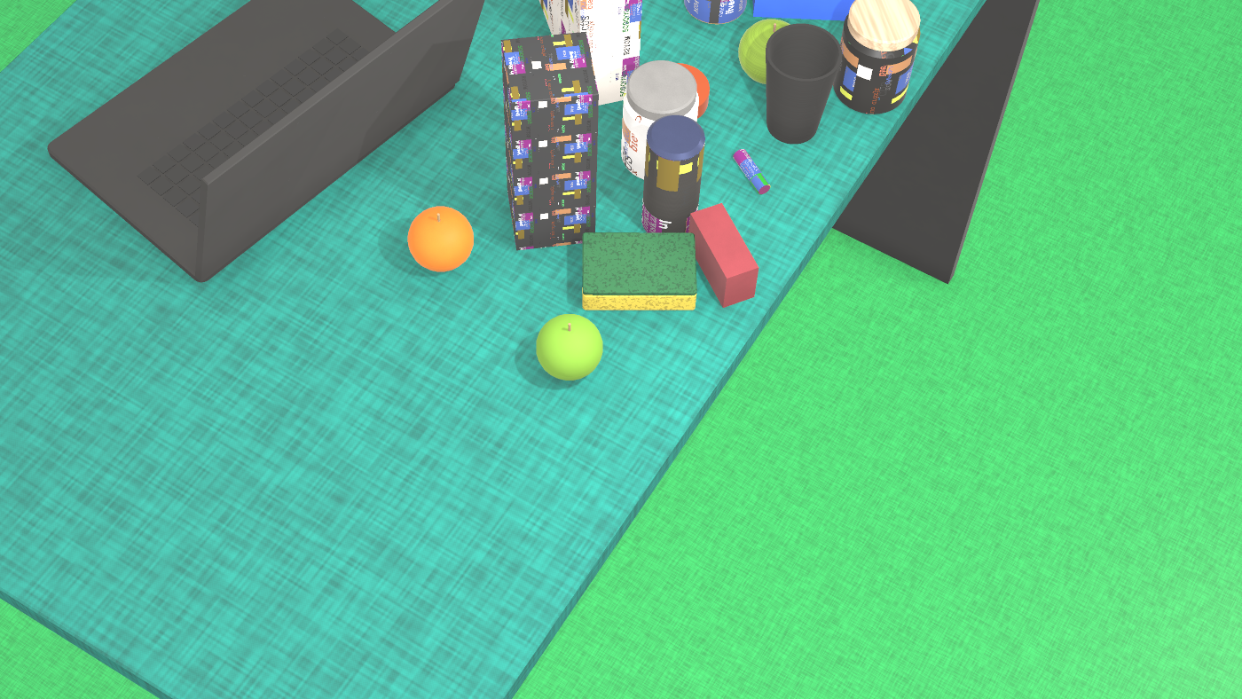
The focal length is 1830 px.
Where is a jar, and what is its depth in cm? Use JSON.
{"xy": [877, 54], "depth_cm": 177.2}
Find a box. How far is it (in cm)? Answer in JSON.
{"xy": [550, 138], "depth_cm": 161.3}
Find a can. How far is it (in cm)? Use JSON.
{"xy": [672, 174], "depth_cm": 166.3}
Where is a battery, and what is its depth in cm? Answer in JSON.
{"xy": [751, 171], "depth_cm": 178.9}
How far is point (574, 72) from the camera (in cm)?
158.5
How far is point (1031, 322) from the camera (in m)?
2.694
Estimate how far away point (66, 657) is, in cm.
237.1
